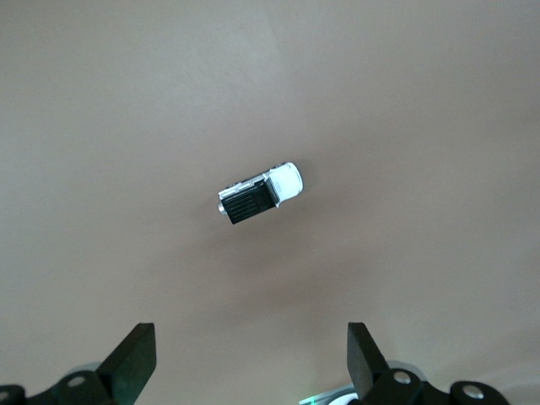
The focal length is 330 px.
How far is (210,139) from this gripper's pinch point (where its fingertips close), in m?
0.375

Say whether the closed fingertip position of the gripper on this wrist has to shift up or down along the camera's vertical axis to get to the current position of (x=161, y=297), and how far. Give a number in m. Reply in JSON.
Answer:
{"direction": "down", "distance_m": 0.095}

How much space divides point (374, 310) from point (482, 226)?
23.7 cm

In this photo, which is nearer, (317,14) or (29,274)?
(317,14)

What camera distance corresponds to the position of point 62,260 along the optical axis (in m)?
0.530

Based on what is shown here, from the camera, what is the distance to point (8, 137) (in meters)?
0.472

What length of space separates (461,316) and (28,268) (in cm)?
76.7

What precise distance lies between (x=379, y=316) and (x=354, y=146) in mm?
317

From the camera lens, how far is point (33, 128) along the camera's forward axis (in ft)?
1.545

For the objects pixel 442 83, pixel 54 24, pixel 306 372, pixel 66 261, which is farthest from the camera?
pixel 306 372

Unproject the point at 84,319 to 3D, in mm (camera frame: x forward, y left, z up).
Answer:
(563, 326, -196)

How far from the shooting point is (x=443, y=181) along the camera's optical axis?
53.3cm

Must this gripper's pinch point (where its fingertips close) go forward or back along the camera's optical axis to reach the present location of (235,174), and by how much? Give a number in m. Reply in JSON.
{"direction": "forward", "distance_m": 0.345}

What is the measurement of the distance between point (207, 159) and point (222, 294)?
234 millimetres

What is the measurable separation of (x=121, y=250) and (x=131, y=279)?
2.15 inches

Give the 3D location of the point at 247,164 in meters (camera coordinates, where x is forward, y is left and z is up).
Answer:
(0.507, 0.039, 0.064)

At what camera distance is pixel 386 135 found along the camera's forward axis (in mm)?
505

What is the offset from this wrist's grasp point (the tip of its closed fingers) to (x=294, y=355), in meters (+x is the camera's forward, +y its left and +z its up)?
(0.446, -0.050, -0.218)

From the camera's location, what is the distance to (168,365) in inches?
23.61

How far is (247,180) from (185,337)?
1.020 feet

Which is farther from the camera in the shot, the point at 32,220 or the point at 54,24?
the point at 32,220

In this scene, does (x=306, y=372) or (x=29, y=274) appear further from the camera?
(x=306, y=372)

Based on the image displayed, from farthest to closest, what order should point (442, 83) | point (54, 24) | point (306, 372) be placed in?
1. point (306, 372)
2. point (442, 83)
3. point (54, 24)

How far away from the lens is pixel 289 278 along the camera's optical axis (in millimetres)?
566

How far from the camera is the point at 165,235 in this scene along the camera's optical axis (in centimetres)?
53.0

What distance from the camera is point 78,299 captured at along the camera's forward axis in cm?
55.2

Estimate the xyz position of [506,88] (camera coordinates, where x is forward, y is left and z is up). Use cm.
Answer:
(49.6, -35.8, 18.1)
